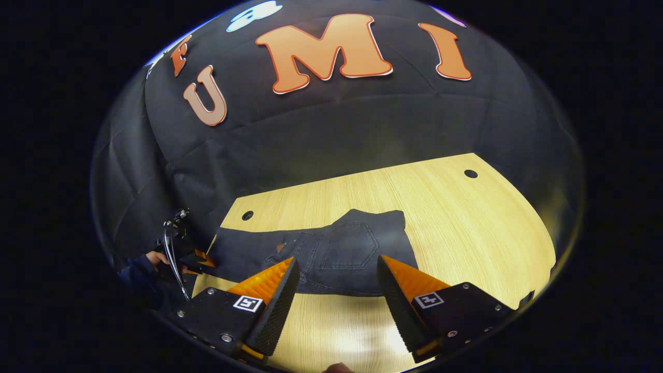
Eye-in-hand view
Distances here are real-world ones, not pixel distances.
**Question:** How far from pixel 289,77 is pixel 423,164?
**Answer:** 0.553 m

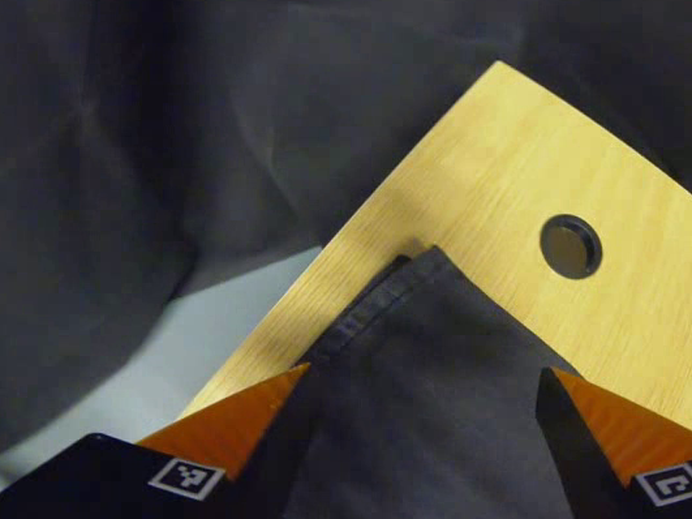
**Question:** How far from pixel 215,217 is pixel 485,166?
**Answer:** 0.608 m

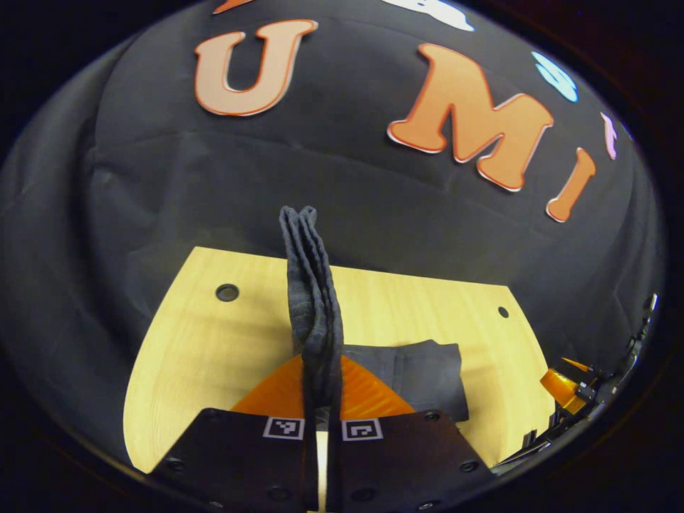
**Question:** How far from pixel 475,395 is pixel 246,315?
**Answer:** 0.523 m

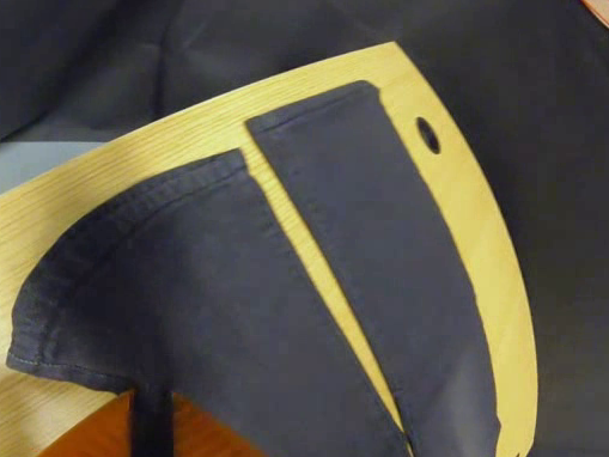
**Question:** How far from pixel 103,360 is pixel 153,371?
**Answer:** 0.027 m

